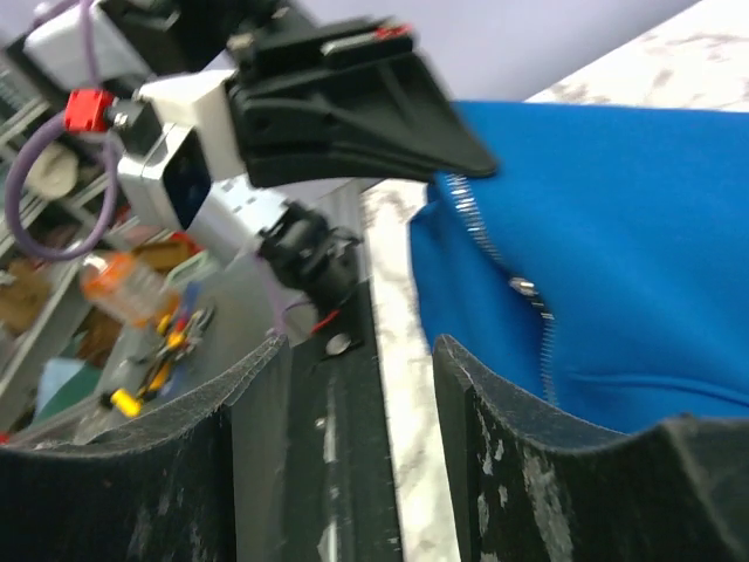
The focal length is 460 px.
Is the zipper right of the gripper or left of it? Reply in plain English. Confirmed: right.
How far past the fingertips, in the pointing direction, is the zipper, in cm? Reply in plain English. 9.4cm along the approach axis.
